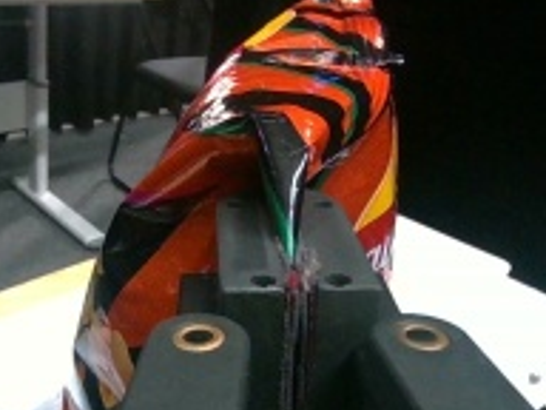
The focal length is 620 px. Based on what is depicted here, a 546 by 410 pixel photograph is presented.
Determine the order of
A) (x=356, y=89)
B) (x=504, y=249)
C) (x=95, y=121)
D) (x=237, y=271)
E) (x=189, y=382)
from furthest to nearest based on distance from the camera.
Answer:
(x=95, y=121) > (x=504, y=249) > (x=356, y=89) > (x=237, y=271) > (x=189, y=382)

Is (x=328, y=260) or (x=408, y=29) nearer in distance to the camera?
(x=328, y=260)

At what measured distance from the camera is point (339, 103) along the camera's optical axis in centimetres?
13.8

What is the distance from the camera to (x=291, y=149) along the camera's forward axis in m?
0.103

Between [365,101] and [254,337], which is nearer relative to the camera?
[254,337]

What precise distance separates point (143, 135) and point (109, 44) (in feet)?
1.312

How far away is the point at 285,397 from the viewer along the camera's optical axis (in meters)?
0.086

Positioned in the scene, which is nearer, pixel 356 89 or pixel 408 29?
pixel 356 89

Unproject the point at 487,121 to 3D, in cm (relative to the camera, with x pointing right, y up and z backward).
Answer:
(47.7, 18.7, -143.8)

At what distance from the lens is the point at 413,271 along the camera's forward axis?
63.0 cm

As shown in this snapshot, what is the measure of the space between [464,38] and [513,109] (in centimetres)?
19.1

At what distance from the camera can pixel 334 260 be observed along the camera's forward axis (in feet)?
0.290

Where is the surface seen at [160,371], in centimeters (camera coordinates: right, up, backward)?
(-1.3, -1.8, -6.7)

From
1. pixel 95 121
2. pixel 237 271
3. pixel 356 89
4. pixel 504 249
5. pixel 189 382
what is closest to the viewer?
pixel 189 382

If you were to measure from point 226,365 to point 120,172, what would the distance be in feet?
7.514

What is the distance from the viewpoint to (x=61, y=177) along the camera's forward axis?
2154 millimetres

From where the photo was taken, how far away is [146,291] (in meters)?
0.137

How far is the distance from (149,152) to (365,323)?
246.5 cm

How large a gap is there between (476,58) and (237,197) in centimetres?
141.8

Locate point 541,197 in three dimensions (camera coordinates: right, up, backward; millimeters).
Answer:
(579, 14, -1398)

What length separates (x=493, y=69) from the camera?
140.5 centimetres

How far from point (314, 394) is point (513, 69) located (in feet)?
4.668

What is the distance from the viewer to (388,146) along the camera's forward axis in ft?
0.500
